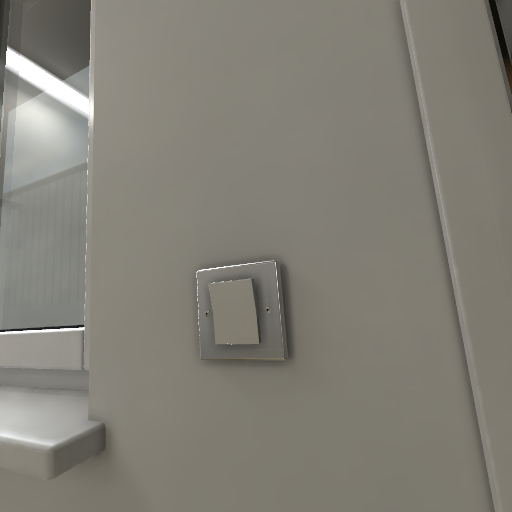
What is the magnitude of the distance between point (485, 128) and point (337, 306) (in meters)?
0.163

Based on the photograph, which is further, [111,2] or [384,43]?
[111,2]

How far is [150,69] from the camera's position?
0.361m

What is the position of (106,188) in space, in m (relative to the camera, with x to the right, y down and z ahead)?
(-0.192, -0.087, 0.368)

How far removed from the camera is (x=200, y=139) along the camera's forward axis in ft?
1.034

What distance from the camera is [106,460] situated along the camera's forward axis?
0.315 meters

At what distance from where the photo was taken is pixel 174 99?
0.338 m

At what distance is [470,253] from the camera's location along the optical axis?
19.2 centimetres

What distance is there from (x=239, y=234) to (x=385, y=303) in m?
0.143

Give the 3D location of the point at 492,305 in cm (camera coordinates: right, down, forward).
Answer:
(15.2, 3.2, 18.4)

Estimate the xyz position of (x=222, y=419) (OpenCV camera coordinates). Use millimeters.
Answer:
(-31, 151, 265)

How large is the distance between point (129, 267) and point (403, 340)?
290 mm

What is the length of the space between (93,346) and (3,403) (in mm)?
231

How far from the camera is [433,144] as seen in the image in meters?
0.209

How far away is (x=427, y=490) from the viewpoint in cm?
19.8

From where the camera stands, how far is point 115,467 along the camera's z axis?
0.309 metres

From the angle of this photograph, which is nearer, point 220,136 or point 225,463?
point 225,463

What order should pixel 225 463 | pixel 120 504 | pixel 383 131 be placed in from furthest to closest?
pixel 120 504, pixel 225 463, pixel 383 131

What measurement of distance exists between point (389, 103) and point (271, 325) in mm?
210

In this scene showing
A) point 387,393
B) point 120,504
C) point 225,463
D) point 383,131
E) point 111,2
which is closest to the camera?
point 387,393

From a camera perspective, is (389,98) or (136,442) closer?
(389,98)

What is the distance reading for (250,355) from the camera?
0.250 m

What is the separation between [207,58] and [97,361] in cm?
37.3
